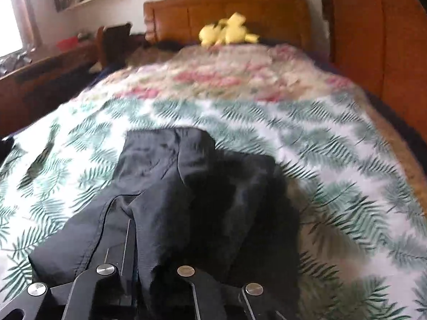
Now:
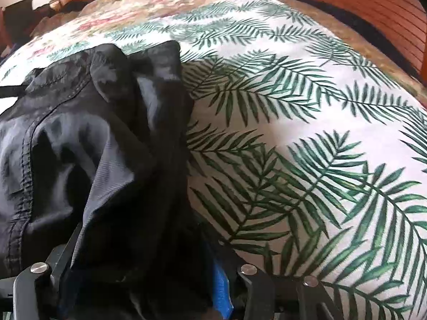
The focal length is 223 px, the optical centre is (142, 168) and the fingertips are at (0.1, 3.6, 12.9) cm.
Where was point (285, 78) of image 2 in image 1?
[361, 219]
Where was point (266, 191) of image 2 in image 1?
[330, 308]
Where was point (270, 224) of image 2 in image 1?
out of view
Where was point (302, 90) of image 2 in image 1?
[369, 233]
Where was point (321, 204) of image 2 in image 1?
out of view
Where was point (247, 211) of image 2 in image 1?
[318, 319]
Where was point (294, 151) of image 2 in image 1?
[351, 286]
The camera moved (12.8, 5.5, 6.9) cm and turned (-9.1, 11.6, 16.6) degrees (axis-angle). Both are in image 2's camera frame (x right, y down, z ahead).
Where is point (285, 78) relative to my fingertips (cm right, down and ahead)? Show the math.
In image 1: (361, 219)
Lens distortion: too large to triangulate
Depth by eye ≈ 20.8 cm
Right of the camera ≈ 17.1 cm
Down from the camera ≈ -10.8 cm
Offset = (right, down, depth) − fingertips = (17.1, -10.8, 20.8) − (0.1, 3.6, 12.9) = (17.0, -14.4, 7.9) cm
Would closing now pinch that exact spot? no
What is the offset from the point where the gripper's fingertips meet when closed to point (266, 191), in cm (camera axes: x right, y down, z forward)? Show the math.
In image 1: (330, 308)
Lens distortion: too large to triangulate
Depth by eye ≈ 13.8 cm
Right of the camera ≈ 8.7 cm
Down from the camera ≈ 1.6 cm
Offset = (right, down, depth) − fingertips = (8.7, 1.6, 13.8) − (0.1, 3.6, 12.9) = (8.6, -2.0, 0.9) cm
Would closing now pinch that exact spot? no
